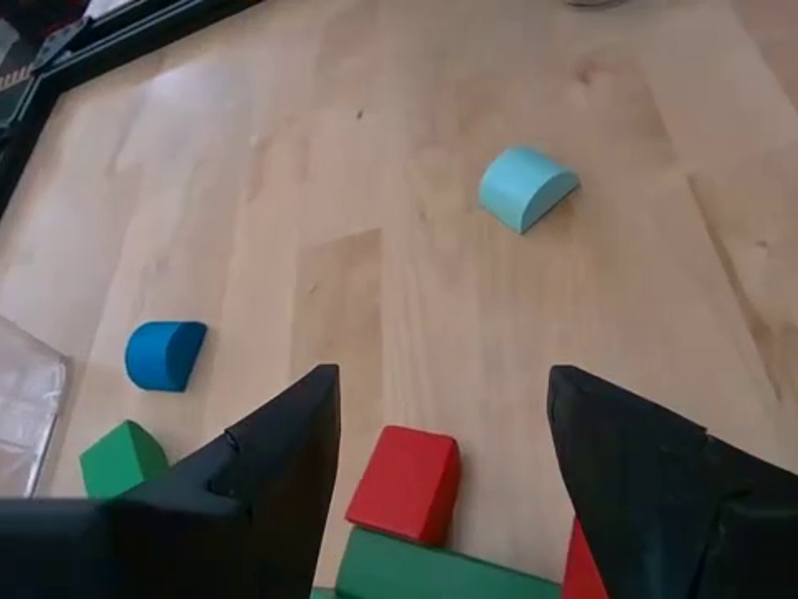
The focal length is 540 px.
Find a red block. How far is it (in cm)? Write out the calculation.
Location: (401, 504)
Edge pixels: (393, 534), (423, 432)
Apparent size = sqrt((423 - 393)^2 + (534 - 432)^2) = 106 px
Actual size: about 3.6 cm
Distance from the camera = focal length * actual size / apparent size = 540 * 3.6 / 106 = 18.3 cm
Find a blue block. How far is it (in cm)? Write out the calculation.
Location: (165, 341)
Edge pixels: (125, 353), (196, 357)
Apparent size = sqrt((196 - 125)^2 + (357 - 353)^2) = 71 px
Actual size: about 3.6 cm
Distance from the camera = focal length * actual size / apparent size = 540 * 3.6 / 71 = 27.4 cm
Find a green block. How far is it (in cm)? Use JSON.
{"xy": [125, 458], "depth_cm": 24.0}
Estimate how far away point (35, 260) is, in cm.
39.4
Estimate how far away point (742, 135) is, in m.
0.224
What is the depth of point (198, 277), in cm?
31.5
